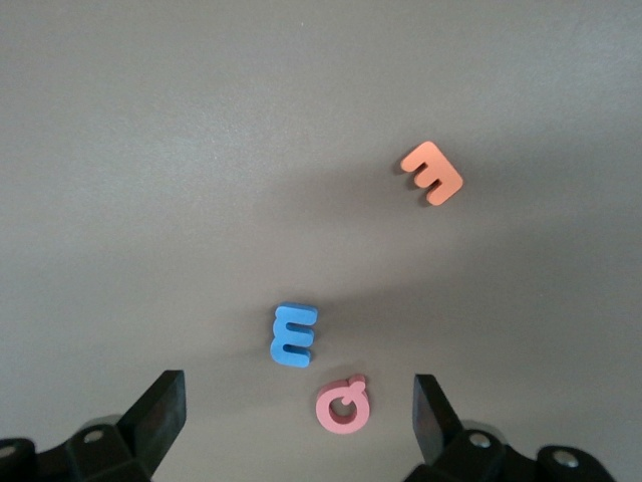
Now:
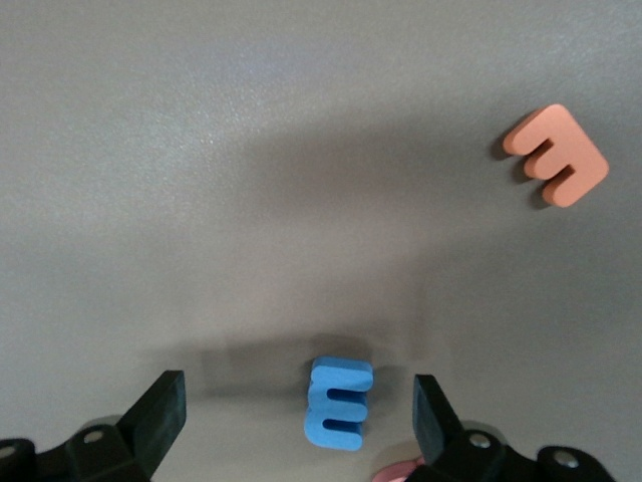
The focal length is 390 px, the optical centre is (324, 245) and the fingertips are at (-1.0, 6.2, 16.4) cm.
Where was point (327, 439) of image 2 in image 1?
[285, 359]
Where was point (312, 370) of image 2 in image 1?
[276, 309]
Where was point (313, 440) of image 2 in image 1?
[276, 359]
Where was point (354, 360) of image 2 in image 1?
[305, 304]
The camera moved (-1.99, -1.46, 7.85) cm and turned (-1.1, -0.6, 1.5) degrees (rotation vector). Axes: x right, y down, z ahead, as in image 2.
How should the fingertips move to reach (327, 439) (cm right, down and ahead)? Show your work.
Same point in image 1: (285, 359)
Lens distortion: small
With the camera's turn undone = (285, 359) rotated by (1.1, 0.6, -1.5) degrees = (292, 352)
Disparity in y = 352 - 439 = -87 px
Pixels from centre = 352 - 245 = 107 px
Depth = (focal length * move down - pixels from centre * move ahead) / disparity = (390 * (-1.46) - 107 * 7.85) / (-87) = (-569.4 - 839.95) / (-87) = -1409.35 / (-87) = 16.2 cm
Right of the camera = (x - centre x) * depth / focal length = (327 - 324) * 16.2 / 390 = 0.1 cm
Down from the camera = (y - centre y) * depth / focal length = (439 - 245) * 16.2 / 390 = 8.1 cm
From the fingertips = (right, down, depth) - fingertips = (0.1, 8.1, 16.2) - (-1.0, 6.2, 16.4) = (1.1, 1.9, -0.2) cm
Would closing now pinch that exact spot? no
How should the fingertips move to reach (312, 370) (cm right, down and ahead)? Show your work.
Same point in image 1: (276, 309)
Lens distortion: small
With the camera's turn undone = (276, 309) rotated by (1.1, 0.6, -1.5) degrees = (282, 302)
Disparity in y = 302 - 370 = -68 px
Pixels from centre = 302 - 245 = 57 px
Depth = (focal length * move down - pixels from centre * move ahead) / disparity = (390 * (-1.46) - 57 * 7.85) / (-68) = (-569.4 - 447.45) / (-68) = -1016.85 / (-68) = 15.0 cm
Right of the camera = (x - centre x) * depth / focal length = (312 - 324) * 15.0 / 390 = -0.5 cm
Down from the camera = (y - centre y) * depth / focal length = (370 - 245) * 15.0 / 390 = 4.8 cm
From the fingertips = (right, down, depth) - fingertips = (-0.5, 4.8, 15.0) - (-1.0, 6.2, 16.4) = (0.5, -1.4, -1.4) cm
Would closing now pinch that exact spot? maybe
